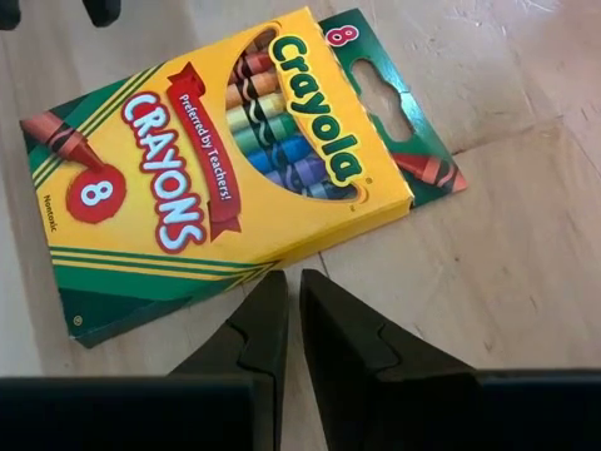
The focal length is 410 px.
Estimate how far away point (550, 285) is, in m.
0.10
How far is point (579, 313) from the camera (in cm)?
10.0
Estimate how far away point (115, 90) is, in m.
0.12
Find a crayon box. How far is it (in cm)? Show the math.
Pixel: (219, 164)
Endpoints: (46, 237), (406, 88)
Span in pixels = √((406 - 46)² + (237 - 88)²) = 390 px
Real span ≈ 11.2 cm
Distance from the camera = focal length · real span / span in pixels = 410 · 11.2 / 390 = 11.8 cm
